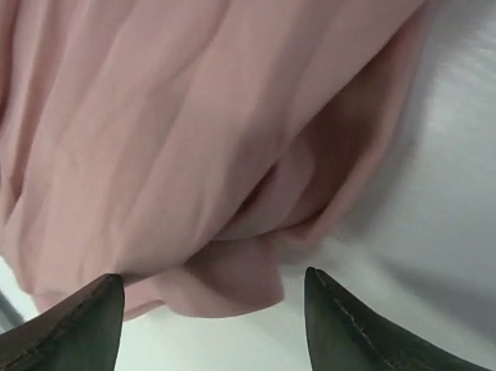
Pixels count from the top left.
Q: Going 4 cm along the direction the fingers point: short of the pink skirt located at column 139, row 85 still?
A: Nope
Q: Does aligning the hand with the pink skirt located at column 139, row 85 involve moving right?
A: Nope
